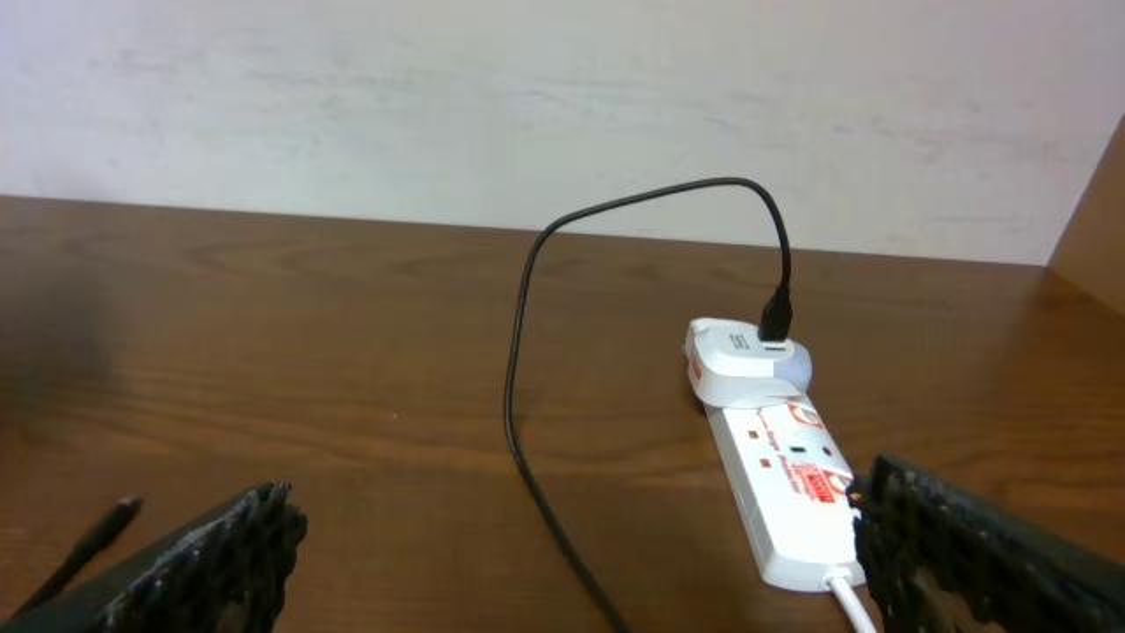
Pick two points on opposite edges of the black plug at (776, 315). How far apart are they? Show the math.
True span ≈ 3.4 cm
Opposite edges: (770, 342), (784, 288)
Apparent span = √((784 - 770)² + (342 - 288)²) = 56 px
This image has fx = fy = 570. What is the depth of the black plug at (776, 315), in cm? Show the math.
Depth = focal length · true span / apparent span = 570 · 3.4 / 56 = 34.6 cm
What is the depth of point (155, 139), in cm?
56.5
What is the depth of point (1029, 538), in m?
0.068
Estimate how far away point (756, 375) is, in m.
0.326
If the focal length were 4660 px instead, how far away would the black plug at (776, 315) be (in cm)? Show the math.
Depth = focal length · true span / apparent span = 4660 · 3.4 / 56 = 282.9 cm
